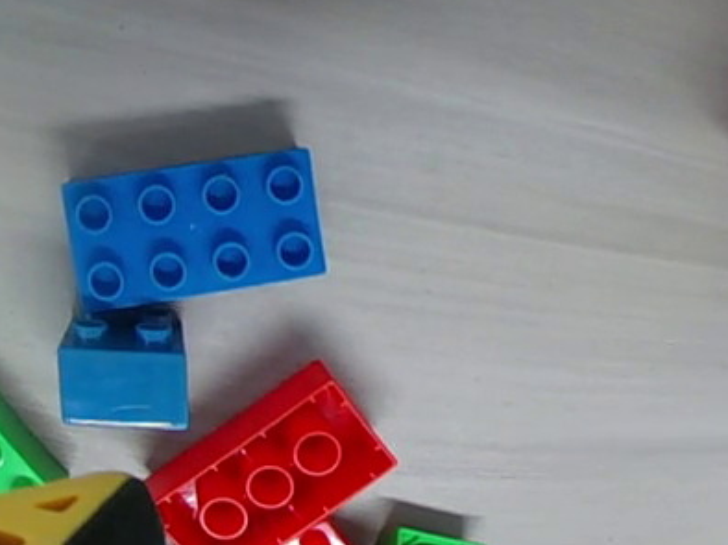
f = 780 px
[request] gripper aperture needed for the blue brick @ (167, 235)?
[reply] About 1.2 inches
[request] what depth is the blue brick @ (167, 235) at
[reply] About 6.9 inches
